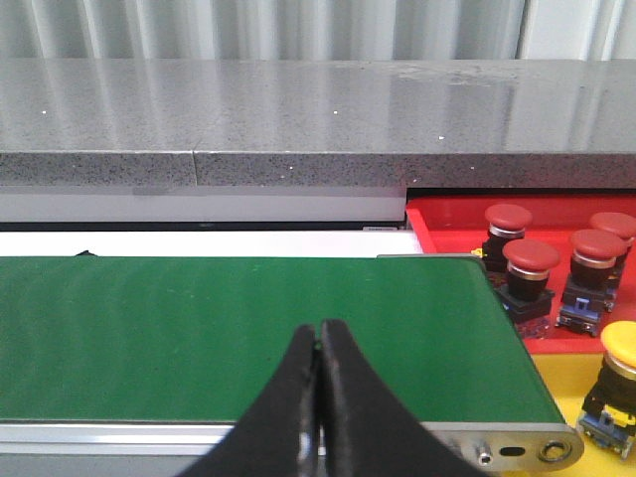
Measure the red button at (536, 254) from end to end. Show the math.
Actual span ≈ 3.7 cm
Endpoints: (504, 254), (558, 254)
Span in pixels = 558 - 504 = 54 px
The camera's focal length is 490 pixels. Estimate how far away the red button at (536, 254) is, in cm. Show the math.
Depth = focal length × actual span / span in pixels = 490 × 3.7 / 54 = 33.6 cm
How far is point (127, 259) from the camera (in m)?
0.36
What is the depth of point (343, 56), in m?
1.01
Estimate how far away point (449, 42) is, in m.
1.00
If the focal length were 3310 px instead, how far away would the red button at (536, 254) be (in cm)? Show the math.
Depth = focal length × actual span / span in pixels = 3310 × 3.7 / 54 = 226.8 cm
